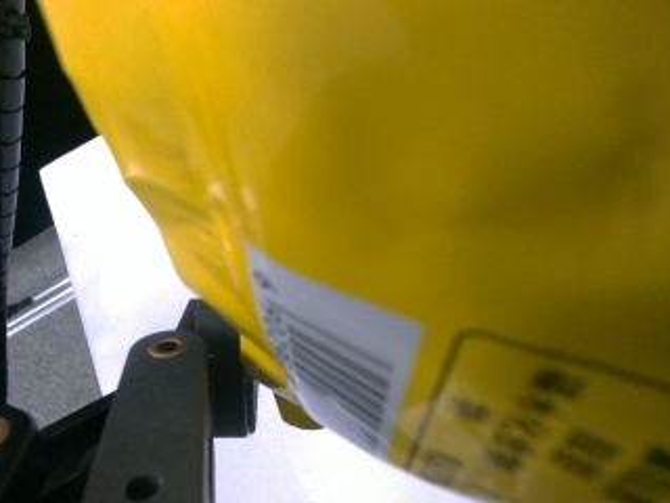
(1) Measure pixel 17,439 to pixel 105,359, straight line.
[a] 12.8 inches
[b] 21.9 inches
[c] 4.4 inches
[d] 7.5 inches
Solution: d
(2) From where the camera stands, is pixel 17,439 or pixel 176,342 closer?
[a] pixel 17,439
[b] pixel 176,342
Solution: a
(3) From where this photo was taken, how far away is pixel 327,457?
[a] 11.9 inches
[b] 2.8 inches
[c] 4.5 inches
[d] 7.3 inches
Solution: d
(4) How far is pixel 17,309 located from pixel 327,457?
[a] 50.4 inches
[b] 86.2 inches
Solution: a
